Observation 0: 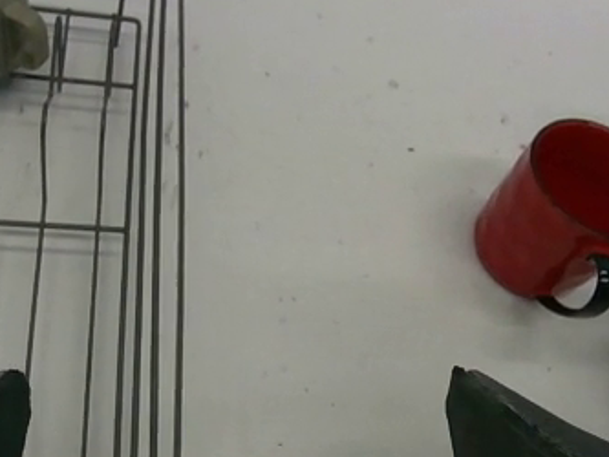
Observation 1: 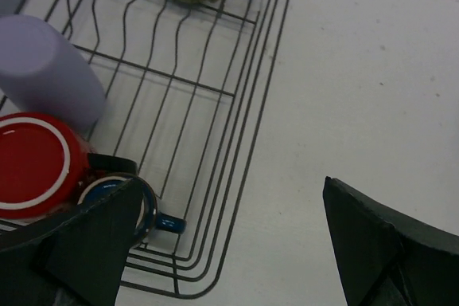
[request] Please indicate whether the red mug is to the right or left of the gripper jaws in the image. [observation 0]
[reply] right
